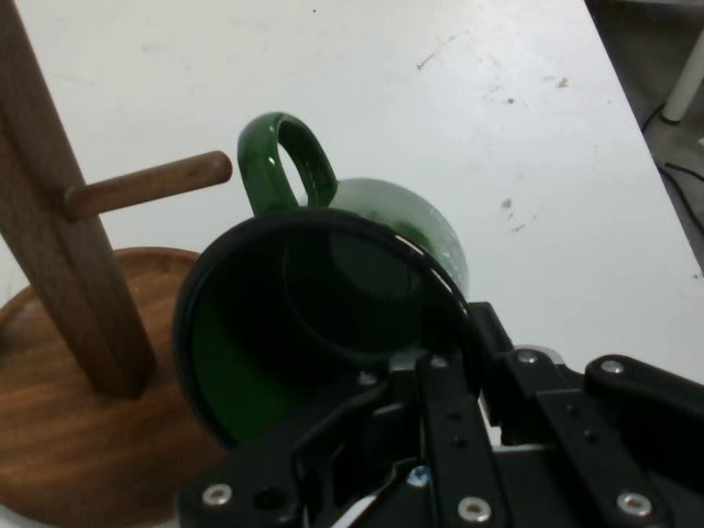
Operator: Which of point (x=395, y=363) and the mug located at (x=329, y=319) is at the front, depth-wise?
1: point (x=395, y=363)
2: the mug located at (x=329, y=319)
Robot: 1
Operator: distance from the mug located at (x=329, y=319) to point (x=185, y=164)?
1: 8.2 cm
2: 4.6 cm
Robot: 1
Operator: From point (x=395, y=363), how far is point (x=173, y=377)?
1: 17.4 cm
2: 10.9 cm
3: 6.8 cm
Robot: 1
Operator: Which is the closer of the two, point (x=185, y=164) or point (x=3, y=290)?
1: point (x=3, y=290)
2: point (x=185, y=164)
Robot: 2
